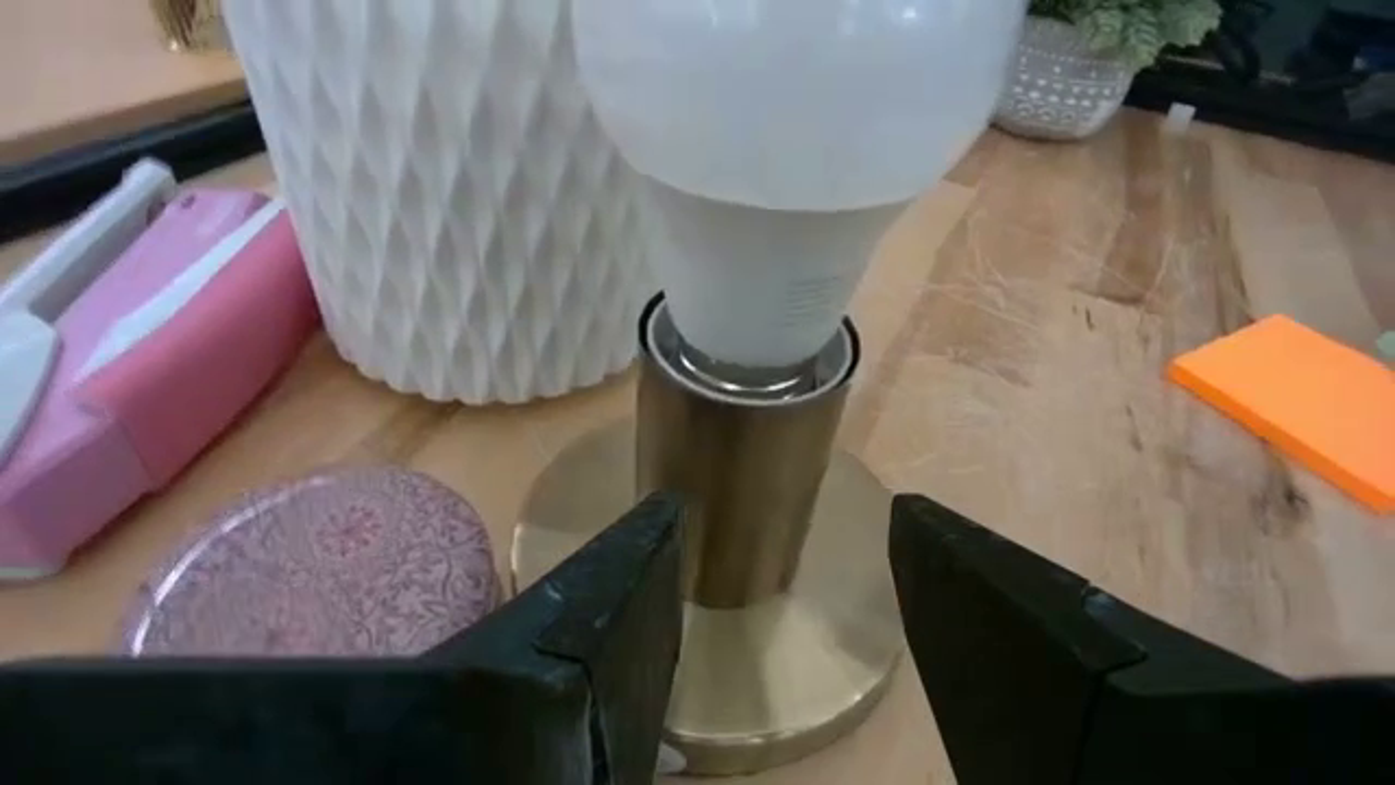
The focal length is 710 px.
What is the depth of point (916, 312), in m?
0.277
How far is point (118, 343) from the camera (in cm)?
17.5
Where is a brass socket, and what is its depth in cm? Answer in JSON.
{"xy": [742, 467], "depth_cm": 12.2}
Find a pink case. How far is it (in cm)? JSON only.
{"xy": [153, 328], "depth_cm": 18.1}
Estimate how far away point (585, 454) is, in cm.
19.1
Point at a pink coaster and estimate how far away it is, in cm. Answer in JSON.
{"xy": [308, 589], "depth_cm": 12.3}
